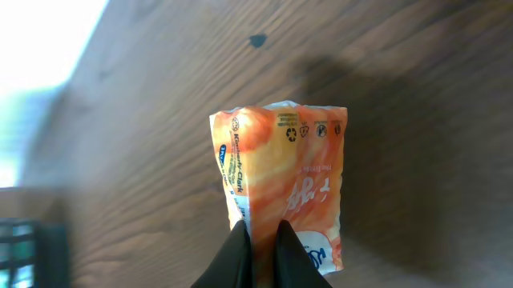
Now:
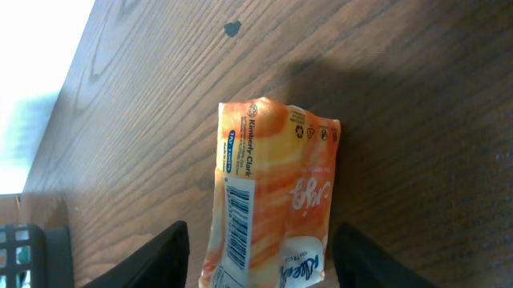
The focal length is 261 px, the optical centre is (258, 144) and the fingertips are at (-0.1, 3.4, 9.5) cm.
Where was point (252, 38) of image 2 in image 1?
[279, 50]
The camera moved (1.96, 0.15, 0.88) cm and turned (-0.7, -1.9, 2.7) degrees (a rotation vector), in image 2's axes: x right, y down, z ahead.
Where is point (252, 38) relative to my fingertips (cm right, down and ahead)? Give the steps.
Match in image 1: (279, 50)
Lens distortion: small
Corrected for the turn = (279, 50) rotated by (0.7, 1.9, -2.7) degrees = (283, 45)
Disparity in x = 283 - 252 = 31 px
Pixels from centre = 283 - 258 = 25 px
Depth = (focal length * move right - pixels from centre * move ahead) / disparity = (261 * 1.96 - 25 * 0.88) / 31 = (511.56 - 22) / 31 = 489.56 / 31 = 15.8 cm
Right of the camera = (x - centre x) * depth / focal length = (252 - 258) * 15.8 / 261 = -0.4 cm
Down from the camera = (y - centre y) * depth / focal length = (38 - 144) * 15.8 / 261 = -6.4 cm
From the fingertips = (right, down, depth) - fingertips = (-0.4, -6.4, 15.8) - (-0.1, 3.4, 9.5) = (-0.3, -9.8, 6.3) cm
Would closing now pinch that exact spot? no
